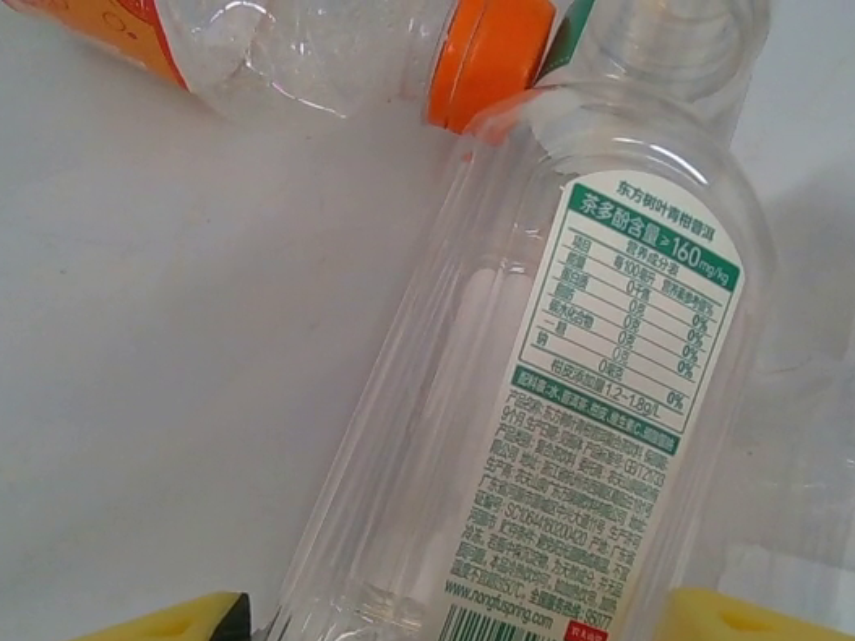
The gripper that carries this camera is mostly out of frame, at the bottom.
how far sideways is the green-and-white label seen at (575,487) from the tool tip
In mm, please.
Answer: Around 16 millimeters right.
